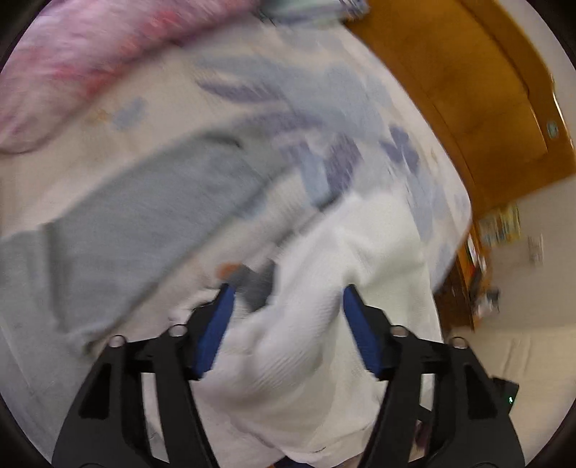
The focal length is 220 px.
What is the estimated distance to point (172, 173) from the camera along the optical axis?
279 millimetres

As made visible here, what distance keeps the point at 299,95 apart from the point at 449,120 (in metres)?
0.554

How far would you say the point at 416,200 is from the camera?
49.1 cm

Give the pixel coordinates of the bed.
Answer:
(151,119)

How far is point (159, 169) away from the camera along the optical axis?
0.271m

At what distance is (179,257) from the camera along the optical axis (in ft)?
0.865

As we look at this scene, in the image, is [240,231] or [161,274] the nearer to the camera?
[161,274]

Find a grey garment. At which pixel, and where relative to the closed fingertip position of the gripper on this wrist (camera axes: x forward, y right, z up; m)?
(144, 223), offset (0.121, -0.196, 0.045)

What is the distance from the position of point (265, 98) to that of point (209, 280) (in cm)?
34.3

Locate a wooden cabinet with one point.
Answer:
(486,90)

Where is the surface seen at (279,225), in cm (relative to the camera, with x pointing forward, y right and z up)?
(33.0, -1.4, 0.9)

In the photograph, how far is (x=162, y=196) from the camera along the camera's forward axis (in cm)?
26.8

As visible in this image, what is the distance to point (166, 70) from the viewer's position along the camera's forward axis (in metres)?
0.297

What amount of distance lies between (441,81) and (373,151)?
1.494 ft

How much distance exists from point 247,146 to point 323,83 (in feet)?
0.949

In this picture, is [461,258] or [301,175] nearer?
[301,175]

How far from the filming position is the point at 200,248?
27.8 cm

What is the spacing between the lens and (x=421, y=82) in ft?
1.732

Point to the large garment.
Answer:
(310,324)

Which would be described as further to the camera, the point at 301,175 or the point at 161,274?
the point at 301,175

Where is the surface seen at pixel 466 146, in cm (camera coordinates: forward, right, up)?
(53.4, 61.5, 29.5)
